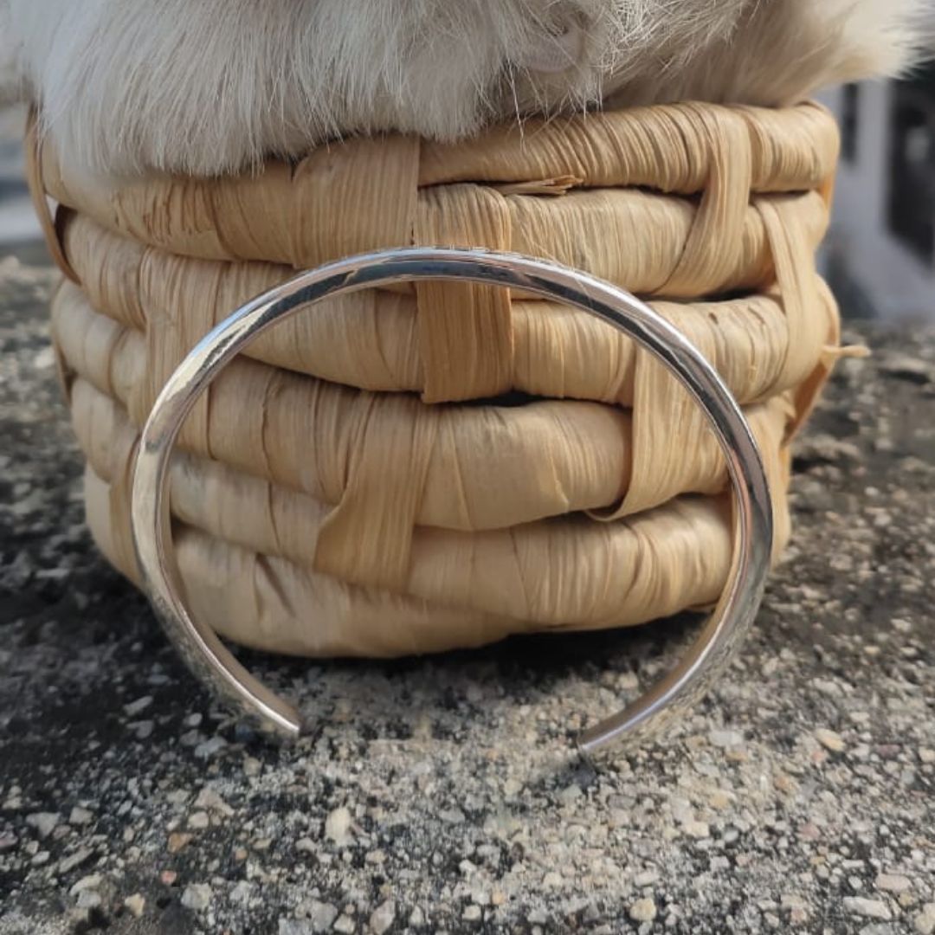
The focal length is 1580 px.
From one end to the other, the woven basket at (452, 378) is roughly 0.086m.
